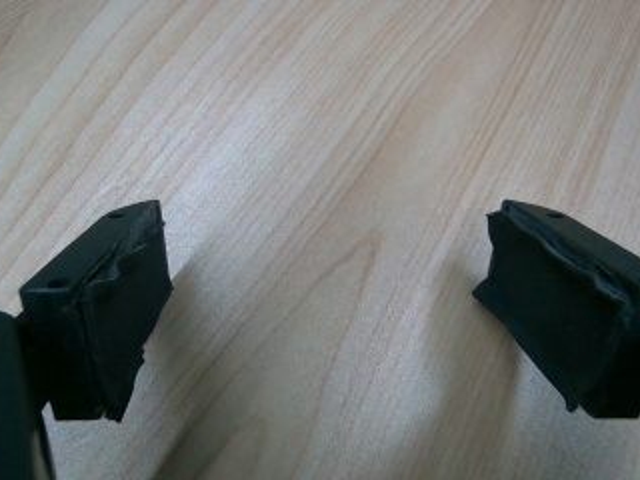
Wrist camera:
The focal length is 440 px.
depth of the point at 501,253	8.8 cm
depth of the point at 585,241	7.4 cm
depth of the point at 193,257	10.4 cm
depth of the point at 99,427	8.7 cm
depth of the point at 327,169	11.6 cm
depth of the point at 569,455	9.1 cm
